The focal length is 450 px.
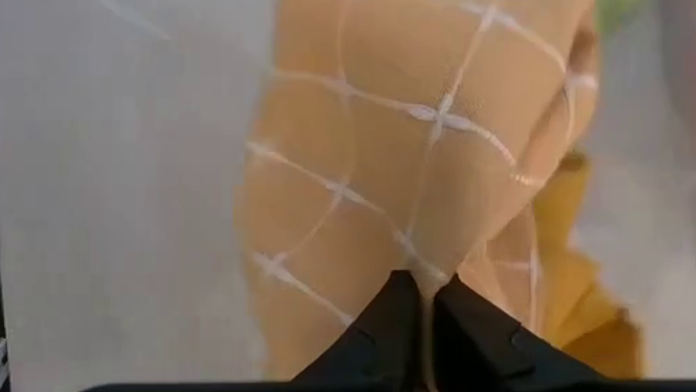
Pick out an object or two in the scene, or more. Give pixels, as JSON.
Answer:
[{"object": "mustard yellow towel", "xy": [581, 307]}, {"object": "peach-orange towel", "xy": [403, 172]}]

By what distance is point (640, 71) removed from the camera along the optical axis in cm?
23.4

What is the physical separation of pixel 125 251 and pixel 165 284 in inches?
1.42

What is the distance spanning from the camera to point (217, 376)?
0.308 m

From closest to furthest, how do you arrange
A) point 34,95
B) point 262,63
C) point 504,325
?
point 504,325 → point 262,63 → point 34,95

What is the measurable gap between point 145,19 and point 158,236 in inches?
5.51

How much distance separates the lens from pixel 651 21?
23.1 centimetres

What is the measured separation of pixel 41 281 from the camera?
332mm

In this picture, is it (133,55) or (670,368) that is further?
(133,55)

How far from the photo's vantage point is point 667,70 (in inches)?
9.03

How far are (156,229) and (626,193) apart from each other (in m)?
0.295

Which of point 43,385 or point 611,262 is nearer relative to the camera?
point 611,262

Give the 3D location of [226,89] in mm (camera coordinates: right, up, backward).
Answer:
(-75, 67, -289)

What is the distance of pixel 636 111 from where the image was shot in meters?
0.236

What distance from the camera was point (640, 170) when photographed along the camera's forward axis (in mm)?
237

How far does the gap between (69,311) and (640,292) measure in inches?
14.97

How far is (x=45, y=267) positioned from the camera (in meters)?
0.330

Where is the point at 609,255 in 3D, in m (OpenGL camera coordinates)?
(0.151, -0.034, -0.245)
